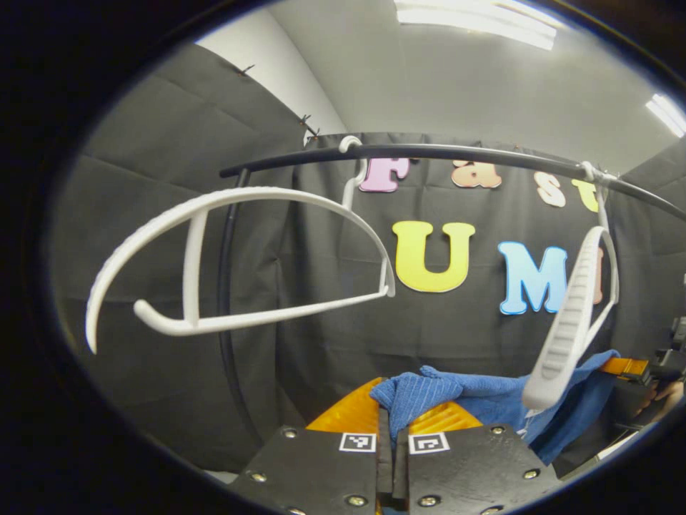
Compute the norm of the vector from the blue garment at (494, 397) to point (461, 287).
704mm.
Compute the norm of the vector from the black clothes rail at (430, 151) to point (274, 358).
964mm.
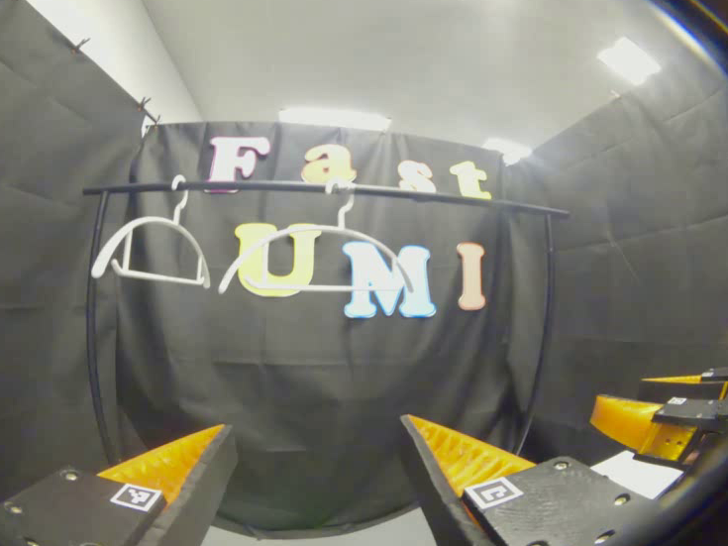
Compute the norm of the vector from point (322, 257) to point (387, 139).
765mm.
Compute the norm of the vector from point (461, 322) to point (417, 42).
2064mm.
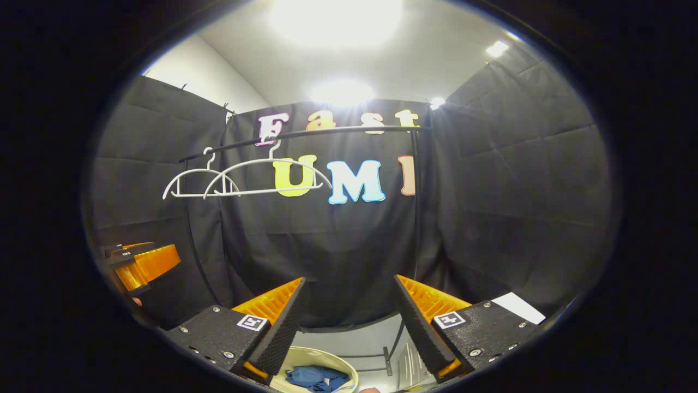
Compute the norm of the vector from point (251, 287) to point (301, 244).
508mm.
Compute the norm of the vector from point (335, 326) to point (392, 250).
788mm.
